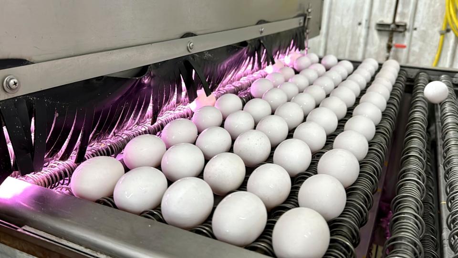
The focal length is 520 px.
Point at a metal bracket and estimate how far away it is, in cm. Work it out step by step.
Position in the image: (391, 26)
Opposite edges: (375, 26), (406, 27)
Apparent span = √((406 − 375)² + (27 − 26)²) = 31 px
True span ≈ 14.0 cm
Depth = focal length × true span ÷ apparent span = 520 × 14.0 ÷ 31 = 234.8 cm
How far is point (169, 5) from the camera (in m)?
1.132
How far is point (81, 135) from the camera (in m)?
1.017
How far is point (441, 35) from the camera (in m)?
2.252
